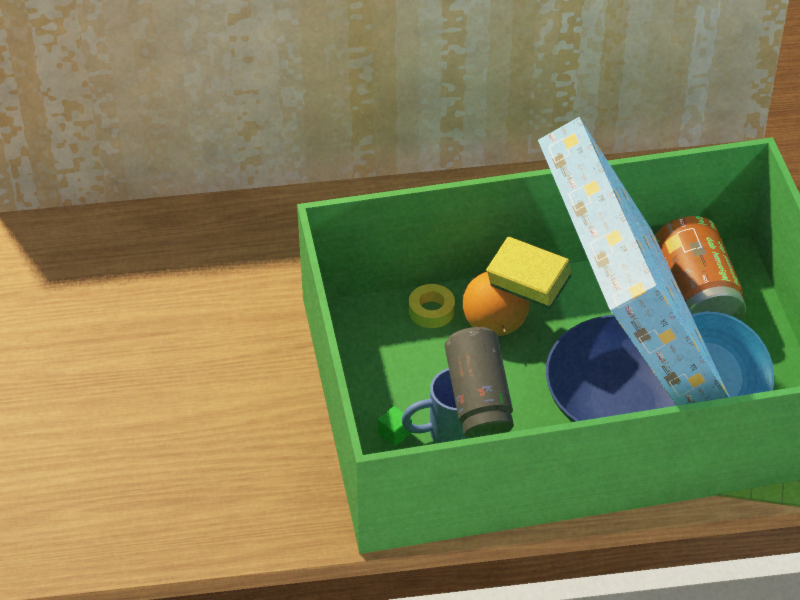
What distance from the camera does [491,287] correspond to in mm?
2420

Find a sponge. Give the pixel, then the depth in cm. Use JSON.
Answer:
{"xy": [529, 272], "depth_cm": 237.9}

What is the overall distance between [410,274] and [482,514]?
1.285 feet

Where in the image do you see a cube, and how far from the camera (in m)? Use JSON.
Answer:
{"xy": [392, 426], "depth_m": 2.340}

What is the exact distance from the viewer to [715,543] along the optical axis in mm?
3301

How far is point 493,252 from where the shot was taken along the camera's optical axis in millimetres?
2514

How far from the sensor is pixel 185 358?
245.5 centimetres

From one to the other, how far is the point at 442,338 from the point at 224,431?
11.83 inches

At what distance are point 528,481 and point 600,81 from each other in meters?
0.697

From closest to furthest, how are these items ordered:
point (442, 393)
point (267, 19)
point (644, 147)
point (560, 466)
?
point (560, 466) → point (442, 393) → point (267, 19) → point (644, 147)

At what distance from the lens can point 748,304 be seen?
98.74 inches

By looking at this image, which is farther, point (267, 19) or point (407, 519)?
point (267, 19)

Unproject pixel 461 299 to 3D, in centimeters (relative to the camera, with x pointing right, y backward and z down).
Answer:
(7.8, -251.5, -0.1)

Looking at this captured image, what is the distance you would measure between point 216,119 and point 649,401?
0.702 metres

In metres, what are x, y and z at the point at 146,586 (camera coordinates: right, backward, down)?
(-0.285, -2.229, 0.322)

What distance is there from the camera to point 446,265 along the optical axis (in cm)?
251.5

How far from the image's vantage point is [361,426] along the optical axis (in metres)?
2.378

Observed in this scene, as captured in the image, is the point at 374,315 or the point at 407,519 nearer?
the point at 407,519

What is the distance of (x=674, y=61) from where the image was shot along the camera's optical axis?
267.9 cm
